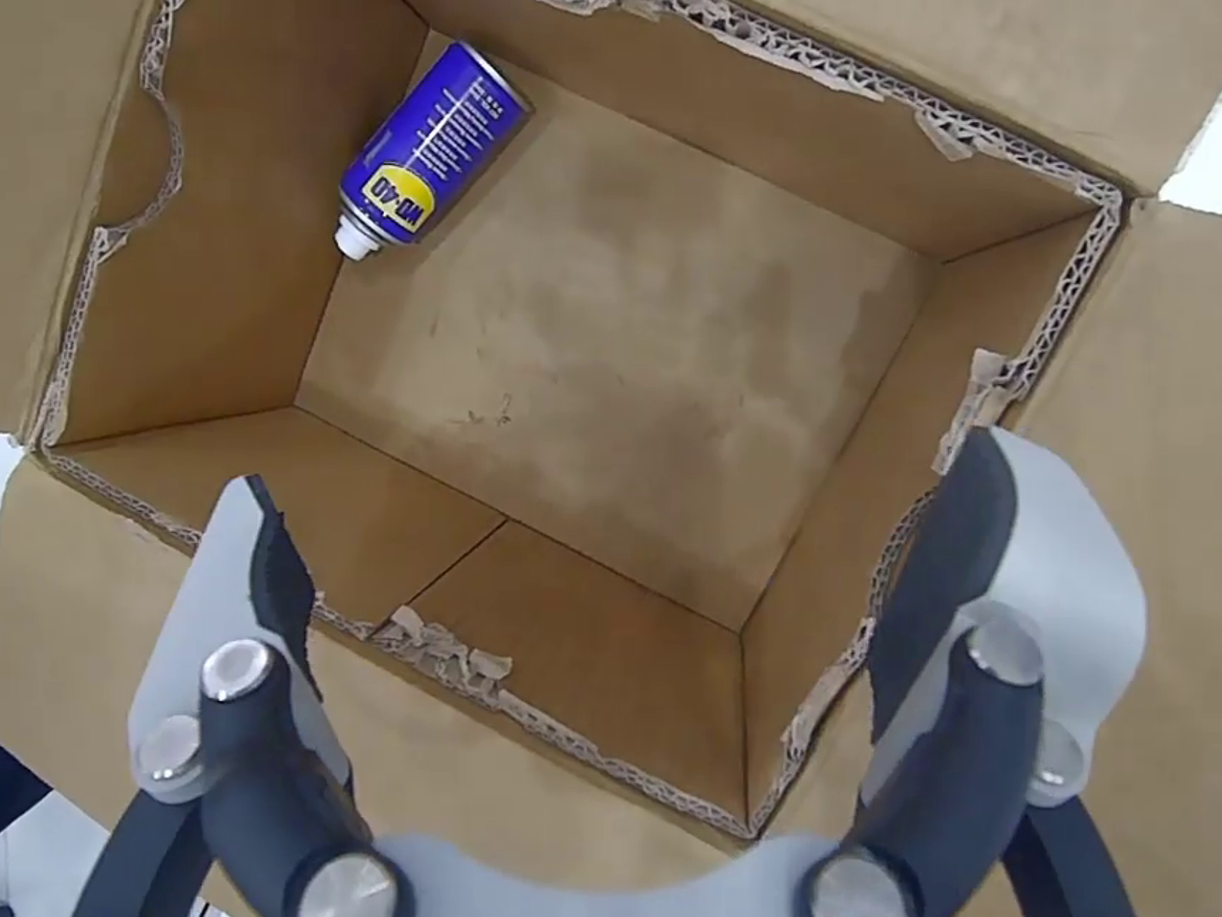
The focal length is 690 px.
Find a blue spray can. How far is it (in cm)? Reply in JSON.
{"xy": [458, 113], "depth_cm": 32.7}
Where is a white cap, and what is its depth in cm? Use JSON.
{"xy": [355, 243], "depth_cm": 35.7}
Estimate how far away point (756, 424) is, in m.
0.366
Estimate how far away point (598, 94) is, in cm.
33.7
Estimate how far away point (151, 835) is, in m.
0.075
